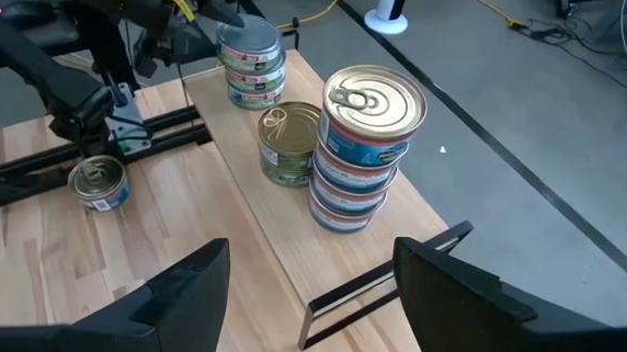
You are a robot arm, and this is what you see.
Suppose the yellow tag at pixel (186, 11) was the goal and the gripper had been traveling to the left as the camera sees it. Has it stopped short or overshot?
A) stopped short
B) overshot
A
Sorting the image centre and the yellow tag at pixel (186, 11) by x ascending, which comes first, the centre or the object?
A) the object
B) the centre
A
